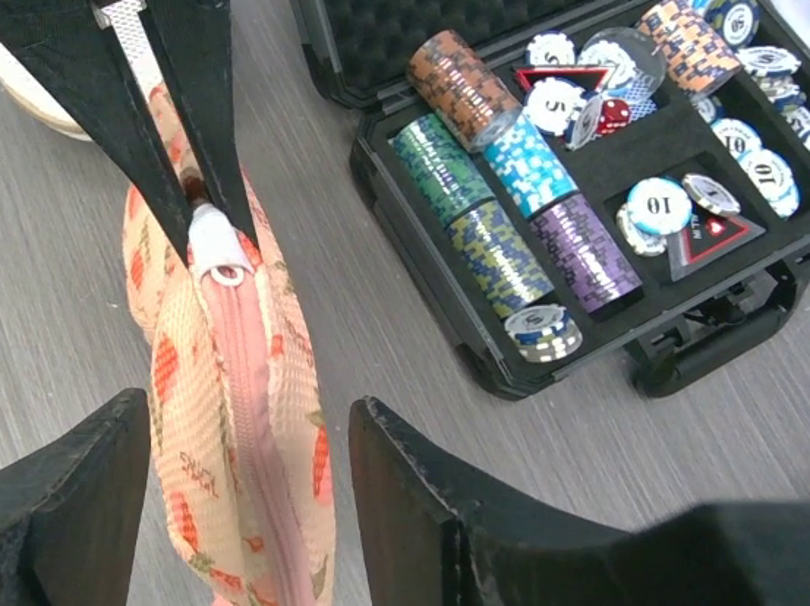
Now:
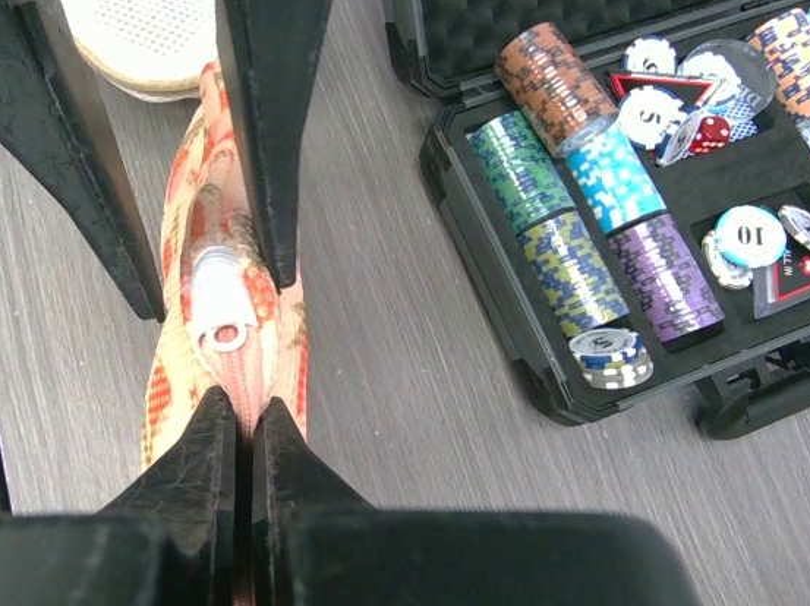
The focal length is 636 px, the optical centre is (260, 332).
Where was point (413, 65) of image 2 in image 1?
[331, 80]
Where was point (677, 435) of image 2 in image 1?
[618, 398]
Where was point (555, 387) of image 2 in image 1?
[495, 365]
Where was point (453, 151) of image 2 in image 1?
[377, 157]
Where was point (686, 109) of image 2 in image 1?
[586, 95]
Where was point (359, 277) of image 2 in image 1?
[306, 283]
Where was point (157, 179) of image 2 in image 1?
[105, 212]
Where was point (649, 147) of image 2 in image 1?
[558, 133]
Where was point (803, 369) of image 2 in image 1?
[723, 323]
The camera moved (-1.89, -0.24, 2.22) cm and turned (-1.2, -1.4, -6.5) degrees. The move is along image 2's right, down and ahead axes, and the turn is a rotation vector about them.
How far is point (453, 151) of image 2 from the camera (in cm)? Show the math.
Same point in image 1: (377, 157)
Lens distortion: small
Without the rotation = (377, 157) rotated by (1.2, 1.4, 6.5) degrees = (414, 157)
Parallax in x = 414 - 453 = -39 px
Pixels from centre = 414 - 260 = 154 px
Depth = (focal length × move right - pixels from centre × move ahead) / parallax = (636 × (-1.89) - 154 × 2.22) / (-39) = (-1202.04 - 341.88) / (-39) = -1543.92 / (-39) = 39.6 cm
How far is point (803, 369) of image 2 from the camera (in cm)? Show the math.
Same point in image 1: (723, 323)
Lens distortion: too large to triangulate
Estimated depth ≈ 39.1 cm
